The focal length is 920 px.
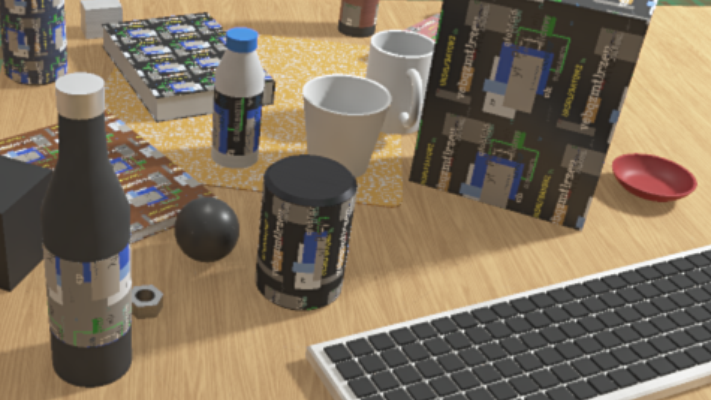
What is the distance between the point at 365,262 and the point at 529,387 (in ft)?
0.631

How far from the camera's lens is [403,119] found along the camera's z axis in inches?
39.48

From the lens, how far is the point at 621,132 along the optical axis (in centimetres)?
109.4

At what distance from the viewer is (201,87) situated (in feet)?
3.281

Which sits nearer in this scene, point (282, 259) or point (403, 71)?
point (282, 259)

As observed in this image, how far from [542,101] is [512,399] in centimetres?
29.5

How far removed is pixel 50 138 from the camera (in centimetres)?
90.6

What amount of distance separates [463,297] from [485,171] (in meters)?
0.160

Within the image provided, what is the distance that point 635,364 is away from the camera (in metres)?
0.733

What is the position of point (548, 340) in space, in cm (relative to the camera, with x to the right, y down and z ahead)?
(14.9, 11.0, 74.4)

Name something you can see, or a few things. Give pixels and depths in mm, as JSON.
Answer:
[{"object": "cup", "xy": [342, 129], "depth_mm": 890}, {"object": "ball", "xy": [207, 229], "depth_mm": 759}]

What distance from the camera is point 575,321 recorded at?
2.534 ft

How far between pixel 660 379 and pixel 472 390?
0.491 ft

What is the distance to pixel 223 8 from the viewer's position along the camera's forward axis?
1.278 metres

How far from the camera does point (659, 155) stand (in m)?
1.059

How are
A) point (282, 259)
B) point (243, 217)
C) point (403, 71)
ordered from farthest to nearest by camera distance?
1. point (403, 71)
2. point (243, 217)
3. point (282, 259)

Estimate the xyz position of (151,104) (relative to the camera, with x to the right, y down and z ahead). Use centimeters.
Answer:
(-22.2, -10.5, 99.2)

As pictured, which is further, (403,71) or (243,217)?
(403,71)
